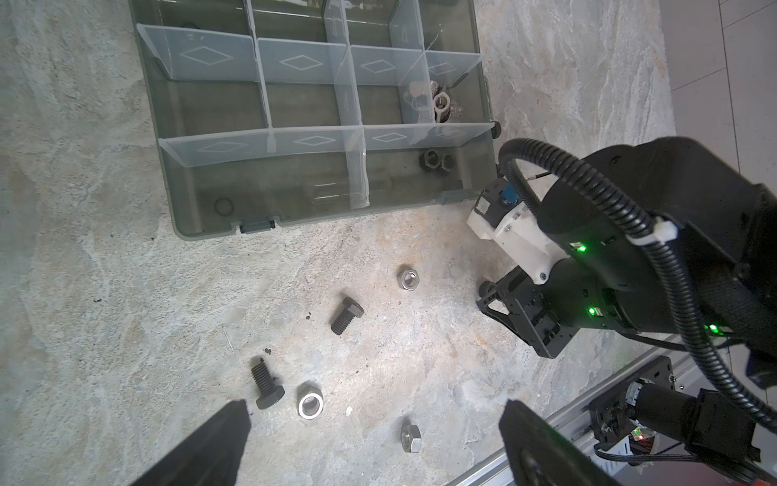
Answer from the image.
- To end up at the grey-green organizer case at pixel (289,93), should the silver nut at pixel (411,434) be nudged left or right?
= left
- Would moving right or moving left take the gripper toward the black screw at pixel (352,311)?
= left
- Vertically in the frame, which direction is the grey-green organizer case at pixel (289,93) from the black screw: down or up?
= up
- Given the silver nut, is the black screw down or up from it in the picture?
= up
